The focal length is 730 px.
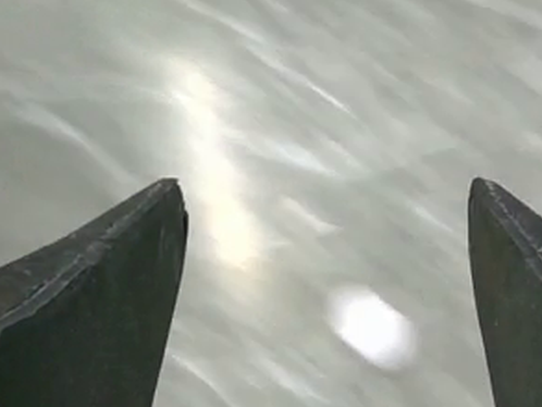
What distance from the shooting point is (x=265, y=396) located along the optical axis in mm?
486

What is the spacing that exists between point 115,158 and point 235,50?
0.118 m

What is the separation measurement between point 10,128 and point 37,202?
58 millimetres

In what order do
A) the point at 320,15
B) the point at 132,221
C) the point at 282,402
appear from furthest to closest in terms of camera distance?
1. the point at 320,15
2. the point at 282,402
3. the point at 132,221

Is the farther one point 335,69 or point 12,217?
point 335,69

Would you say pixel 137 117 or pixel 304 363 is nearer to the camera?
pixel 304 363

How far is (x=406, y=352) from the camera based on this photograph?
1.625 ft

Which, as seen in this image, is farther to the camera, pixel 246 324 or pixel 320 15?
pixel 320 15

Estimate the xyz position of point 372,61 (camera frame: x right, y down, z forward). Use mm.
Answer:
(78, -109, 548)

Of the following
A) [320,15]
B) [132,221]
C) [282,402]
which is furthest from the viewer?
[320,15]

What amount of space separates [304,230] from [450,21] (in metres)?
0.207

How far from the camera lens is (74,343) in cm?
10.0

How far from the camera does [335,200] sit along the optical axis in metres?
0.520

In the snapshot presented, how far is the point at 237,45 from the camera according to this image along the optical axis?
547mm

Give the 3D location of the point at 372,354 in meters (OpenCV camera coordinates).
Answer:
(0.067, 0.097, 0.486)

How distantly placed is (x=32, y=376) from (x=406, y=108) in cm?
47.8

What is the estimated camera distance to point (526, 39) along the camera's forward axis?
1.832 ft

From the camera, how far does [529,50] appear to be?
0.556m

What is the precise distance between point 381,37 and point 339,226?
0.507 ft

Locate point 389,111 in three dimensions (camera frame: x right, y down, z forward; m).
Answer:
(0.089, -0.069, 0.538)

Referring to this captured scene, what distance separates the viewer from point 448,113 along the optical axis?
540mm

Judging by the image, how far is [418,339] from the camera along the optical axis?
19.60 inches

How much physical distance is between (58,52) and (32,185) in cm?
10.1
